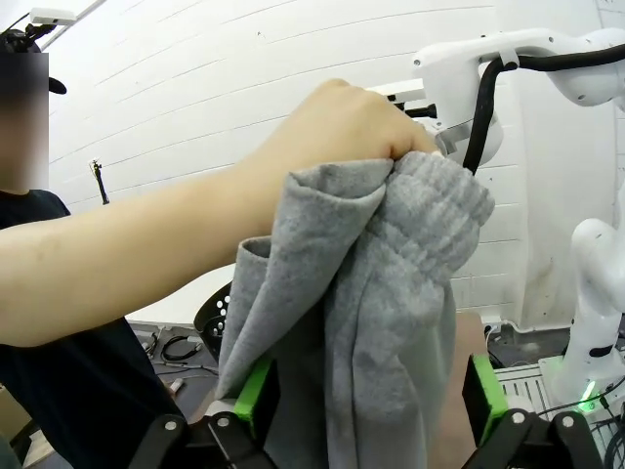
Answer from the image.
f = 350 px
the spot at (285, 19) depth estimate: 5 feet
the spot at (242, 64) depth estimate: 5 feet
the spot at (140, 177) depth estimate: 7 feet
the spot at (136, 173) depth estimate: 7 feet
